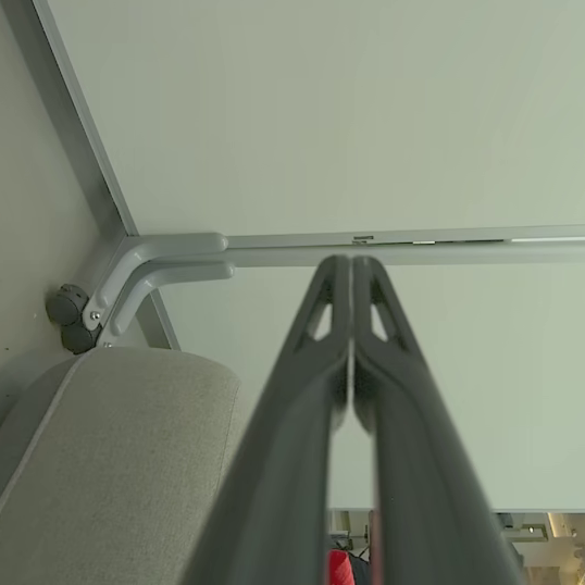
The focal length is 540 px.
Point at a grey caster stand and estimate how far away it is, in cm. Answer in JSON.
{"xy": [147, 264], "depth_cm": 98.5}
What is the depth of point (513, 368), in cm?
113.3
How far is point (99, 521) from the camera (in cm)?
53.0
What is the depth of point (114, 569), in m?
0.495
